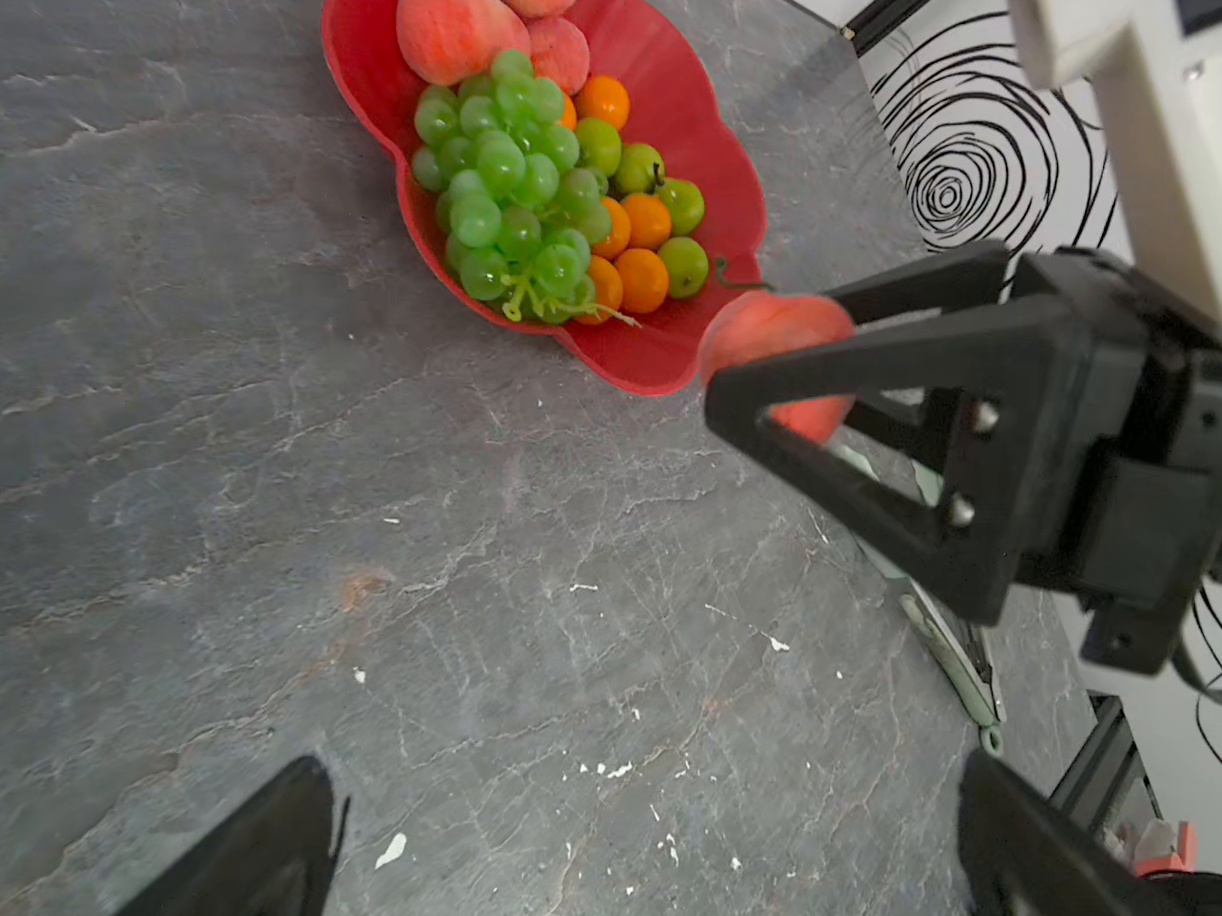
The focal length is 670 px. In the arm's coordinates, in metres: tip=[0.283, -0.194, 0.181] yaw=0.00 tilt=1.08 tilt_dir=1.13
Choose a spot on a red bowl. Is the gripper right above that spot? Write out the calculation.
Red bowl: pixel (671, 103)
Where the gripper would land: (292, 774)
Gap right in the picture ≈ 0.135 m
Gap up in the picture ≈ 0.343 m
Picture right, in the arm's axes = (cos(yaw), sin(yaw)) = (cos(0.00), sin(0.00)) = (1.000, 0.000)
Picture up, in the arm's axes = (-sin(yaw), cos(yaw)) = (0.000, 1.000)
Move = gap right × picture right + gap up × picture up = 0.135 × (1.000, 0.000) + 0.343 × (0.000, 1.000) = (0.135, 0.343) m
New position = tip + move = (0.283, -0.194) + (0.135, 0.343) = (0.418, 0.149) m
Distance to move = √(0.135² + 0.343²) = 0.369 m
Lined up (within 0.02 m)? 0.369 ≥ 0.02, so no
